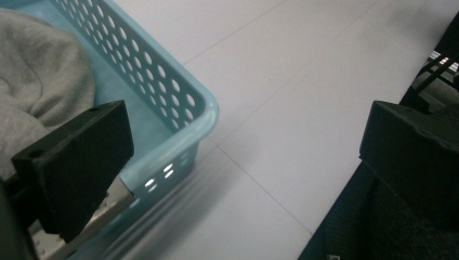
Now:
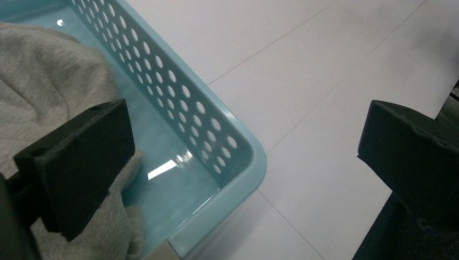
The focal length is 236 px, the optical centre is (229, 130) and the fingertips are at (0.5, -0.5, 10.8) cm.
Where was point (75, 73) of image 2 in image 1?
[46, 51]
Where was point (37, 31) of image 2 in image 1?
[8, 13]
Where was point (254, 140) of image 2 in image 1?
[210, 96]
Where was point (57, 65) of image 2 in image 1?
[29, 43]
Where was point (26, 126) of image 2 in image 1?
[2, 100]
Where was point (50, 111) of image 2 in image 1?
[24, 87]
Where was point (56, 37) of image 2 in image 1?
[28, 19]
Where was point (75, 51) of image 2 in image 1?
[46, 30]
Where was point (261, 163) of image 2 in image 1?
[213, 113]
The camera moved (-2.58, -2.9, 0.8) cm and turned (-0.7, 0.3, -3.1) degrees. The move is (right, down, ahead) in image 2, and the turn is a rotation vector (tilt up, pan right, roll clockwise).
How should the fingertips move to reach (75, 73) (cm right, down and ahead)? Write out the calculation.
In image 1: (46, 51)
Lens distortion: small
With the camera's turn undone = (46, 51) rotated by (0.7, -0.3, 3.1) degrees = (48, 38)
Shift in y = 38 - 73 = -35 px
Pixels from centre = 38 - 130 = -92 px
Depth = (focal length * move down - pixels from centre * move ahead) / shift = (236 * (-2.9) - (-92) * 0.8) / (-35) = (-684.4 - (-73.6)) / (-35) = -610.8 / (-35) = 17.5 cm
Right of the camera ~ -11.6 cm
Down from the camera ~ -4.3 cm
Offset = (right, down, depth) - fingertips = (-11.6, -4.3, 17.5) - (0.5, -0.5, 10.8) = (-12.1, -3.8, 6.7) cm
Between the fingers? no
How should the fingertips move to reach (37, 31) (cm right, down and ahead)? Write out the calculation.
In image 1: (8, 13)
Lens distortion: small
With the camera's turn undone = (8, 13) rotated by (0.7, -0.3, 3.1) degrees = (11, -3)
Shift in y = -3 - 31 = -34 px
Pixels from centre = -3 - 130 = -133 px
Depth = (focal length * move down - pixels from centre * move ahead) / shift = (236 * (-2.9) - (-133) * 0.8) / (-34) = (-684.4 - (-106.4)) / (-34) = -578 / (-34) = 17.0 cm
Right of the camera ~ -14.0 cm
Down from the camera ~ -7.2 cm
Offset = (right, down, depth) - fingertips = (-14.0, -7.2, 17.0) - (0.5, -0.5, 10.8) = (-14.5, -6.7, 6.2) cm
Between the fingers? no
